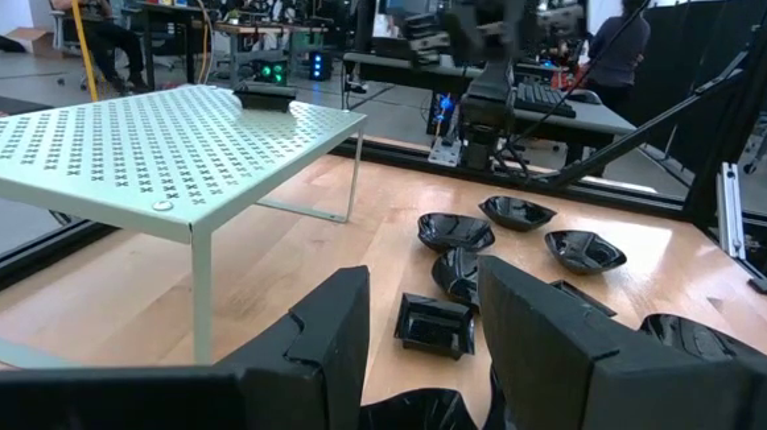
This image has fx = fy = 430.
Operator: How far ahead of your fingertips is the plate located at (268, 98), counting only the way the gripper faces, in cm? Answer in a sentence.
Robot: The approach depth from the fingertips to the plate located at (268, 98) is about 34.4 cm.
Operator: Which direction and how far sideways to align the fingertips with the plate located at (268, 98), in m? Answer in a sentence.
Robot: Relative to the jaws, the side-to-side position of the plate located at (268, 98) is 0.124 m left.
